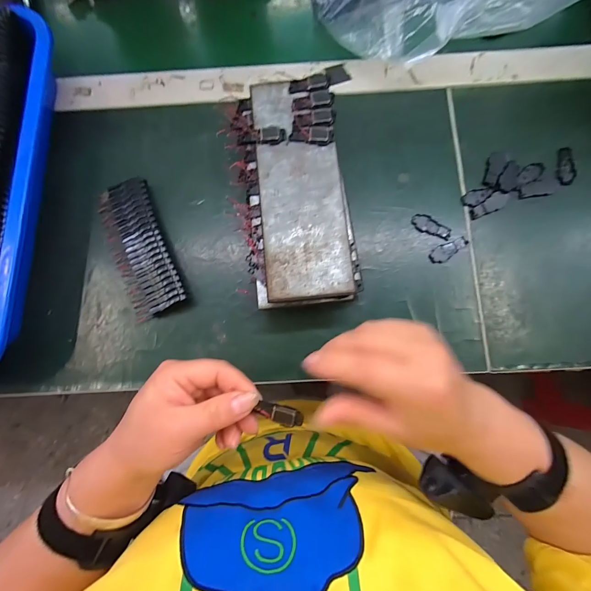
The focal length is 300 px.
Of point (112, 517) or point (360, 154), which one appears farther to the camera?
point (360, 154)

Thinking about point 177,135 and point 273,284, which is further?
point 177,135

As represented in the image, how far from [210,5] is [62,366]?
453 mm

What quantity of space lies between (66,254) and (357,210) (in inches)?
11.45

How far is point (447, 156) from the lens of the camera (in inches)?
12.19

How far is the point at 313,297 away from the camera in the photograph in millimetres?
242

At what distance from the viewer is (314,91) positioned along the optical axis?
266 millimetres

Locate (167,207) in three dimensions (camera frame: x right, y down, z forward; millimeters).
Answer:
(-130, -89, 305)

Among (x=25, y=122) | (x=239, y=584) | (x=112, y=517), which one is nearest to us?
(x=239, y=584)

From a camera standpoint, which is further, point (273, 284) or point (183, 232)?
point (183, 232)

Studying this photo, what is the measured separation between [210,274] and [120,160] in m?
0.161

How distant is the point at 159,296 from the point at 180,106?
0.683ft

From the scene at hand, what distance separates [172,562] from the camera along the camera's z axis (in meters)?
0.193

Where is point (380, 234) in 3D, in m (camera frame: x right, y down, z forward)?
(0.085, -0.061, 0.298)

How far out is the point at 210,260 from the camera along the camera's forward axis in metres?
0.293

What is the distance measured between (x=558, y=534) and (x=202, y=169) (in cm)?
43.3

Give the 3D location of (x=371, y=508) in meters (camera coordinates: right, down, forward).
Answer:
(0.057, 0.159, 0.224)

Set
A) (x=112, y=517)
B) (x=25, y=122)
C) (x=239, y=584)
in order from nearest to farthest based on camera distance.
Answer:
(x=239, y=584) < (x=112, y=517) < (x=25, y=122)

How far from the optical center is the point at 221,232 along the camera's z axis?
0.300m

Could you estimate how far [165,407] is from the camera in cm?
20.4

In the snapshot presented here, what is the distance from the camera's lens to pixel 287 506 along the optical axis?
22.7 cm

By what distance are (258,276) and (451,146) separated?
245 millimetres

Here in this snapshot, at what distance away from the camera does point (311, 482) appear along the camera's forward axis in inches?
9.76
